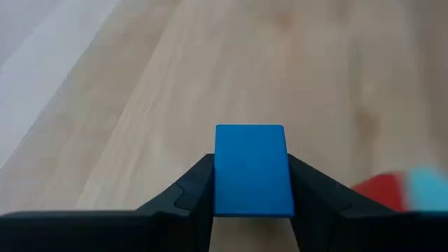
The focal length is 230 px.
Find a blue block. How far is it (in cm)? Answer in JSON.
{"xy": [253, 183], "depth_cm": 8.7}
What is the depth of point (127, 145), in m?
0.127
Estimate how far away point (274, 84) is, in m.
0.149
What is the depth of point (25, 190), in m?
0.114
